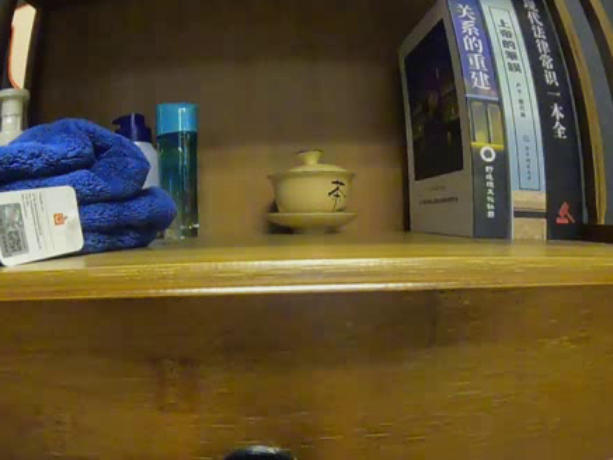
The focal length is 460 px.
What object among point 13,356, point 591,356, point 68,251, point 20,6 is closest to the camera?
point 13,356

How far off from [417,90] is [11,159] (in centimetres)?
40.7

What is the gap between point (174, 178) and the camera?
446 mm

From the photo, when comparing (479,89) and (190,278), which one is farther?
(479,89)

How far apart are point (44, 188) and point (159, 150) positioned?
263 millimetres

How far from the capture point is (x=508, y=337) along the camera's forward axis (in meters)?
0.154

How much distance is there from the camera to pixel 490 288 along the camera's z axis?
0.154 meters

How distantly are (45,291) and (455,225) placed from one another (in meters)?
0.336

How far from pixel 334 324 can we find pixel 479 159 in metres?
0.265

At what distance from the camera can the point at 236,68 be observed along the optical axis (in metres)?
0.547

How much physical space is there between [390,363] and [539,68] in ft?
1.171

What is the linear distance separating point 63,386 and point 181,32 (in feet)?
1.805

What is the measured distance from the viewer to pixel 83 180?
0.218 m

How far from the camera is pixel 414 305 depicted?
0.150 metres

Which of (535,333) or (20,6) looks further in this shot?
(20,6)

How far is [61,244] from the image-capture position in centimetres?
19.9

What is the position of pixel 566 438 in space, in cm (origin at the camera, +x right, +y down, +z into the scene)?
(11.6, 9.4, 15.5)

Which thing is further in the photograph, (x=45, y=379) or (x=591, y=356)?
(x=591, y=356)

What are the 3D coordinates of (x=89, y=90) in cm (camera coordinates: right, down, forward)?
(-27.4, -22.4, 53.3)

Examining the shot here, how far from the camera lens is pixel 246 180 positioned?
21.64 inches

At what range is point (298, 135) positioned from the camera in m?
0.553

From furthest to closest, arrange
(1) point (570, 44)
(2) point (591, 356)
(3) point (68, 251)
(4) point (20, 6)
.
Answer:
1. (4) point (20, 6)
2. (1) point (570, 44)
3. (3) point (68, 251)
4. (2) point (591, 356)

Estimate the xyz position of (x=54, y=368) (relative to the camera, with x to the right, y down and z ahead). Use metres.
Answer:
(-0.089, 0.053, 0.137)
